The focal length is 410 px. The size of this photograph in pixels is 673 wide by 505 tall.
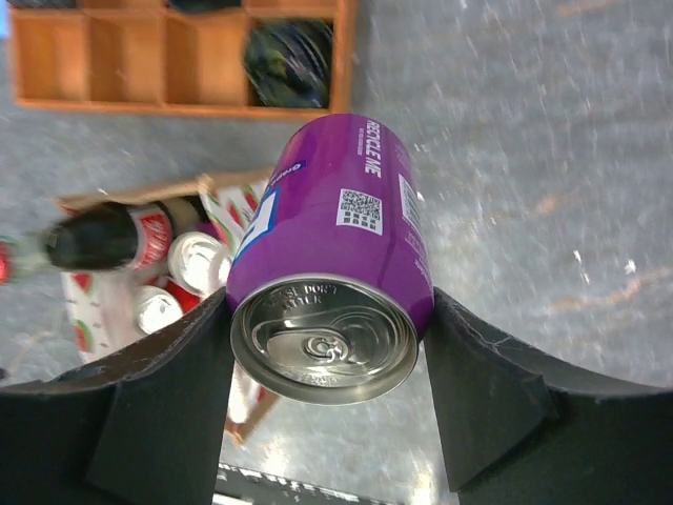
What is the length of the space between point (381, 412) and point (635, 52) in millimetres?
424

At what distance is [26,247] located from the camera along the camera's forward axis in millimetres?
239

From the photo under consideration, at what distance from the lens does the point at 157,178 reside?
46.1 centimetres

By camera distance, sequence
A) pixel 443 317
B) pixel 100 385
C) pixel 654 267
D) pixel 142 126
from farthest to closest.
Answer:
pixel 142 126 → pixel 654 267 → pixel 443 317 → pixel 100 385

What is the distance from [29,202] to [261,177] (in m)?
0.32

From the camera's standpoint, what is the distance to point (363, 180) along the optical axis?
13.9 centimetres

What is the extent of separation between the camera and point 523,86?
1.215ft

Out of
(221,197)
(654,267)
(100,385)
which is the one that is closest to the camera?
(100,385)

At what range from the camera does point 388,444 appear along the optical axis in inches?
18.46

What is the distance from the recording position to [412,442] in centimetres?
46.3

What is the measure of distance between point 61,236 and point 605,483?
30.4cm

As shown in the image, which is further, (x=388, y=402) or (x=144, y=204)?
(x=388, y=402)

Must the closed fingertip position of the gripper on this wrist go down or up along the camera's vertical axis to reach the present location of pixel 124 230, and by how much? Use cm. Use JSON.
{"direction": "up", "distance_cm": 3.4}

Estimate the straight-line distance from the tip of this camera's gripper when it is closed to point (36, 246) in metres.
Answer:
0.20

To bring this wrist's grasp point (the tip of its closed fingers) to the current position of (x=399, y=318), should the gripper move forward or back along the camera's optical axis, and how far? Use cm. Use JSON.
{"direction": "back", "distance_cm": 3.4}

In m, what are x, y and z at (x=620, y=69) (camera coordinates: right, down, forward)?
(0.247, -0.159, 0.352)

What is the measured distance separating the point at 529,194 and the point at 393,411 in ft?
0.89

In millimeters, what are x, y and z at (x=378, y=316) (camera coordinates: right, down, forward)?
(12, 17, 115)

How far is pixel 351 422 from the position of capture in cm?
47.3

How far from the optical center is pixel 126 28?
42.6 cm

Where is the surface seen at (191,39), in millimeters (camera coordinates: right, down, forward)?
(-147, -218, 415)

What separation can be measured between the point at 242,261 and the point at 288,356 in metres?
0.03

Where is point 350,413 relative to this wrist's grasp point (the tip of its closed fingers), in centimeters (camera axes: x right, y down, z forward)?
(1.8, 16.7, 32.1)

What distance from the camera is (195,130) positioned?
44.1 cm

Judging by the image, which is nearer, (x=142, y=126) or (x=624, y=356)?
(x=624, y=356)

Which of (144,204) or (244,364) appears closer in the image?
(244,364)

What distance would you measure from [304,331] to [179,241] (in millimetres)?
255
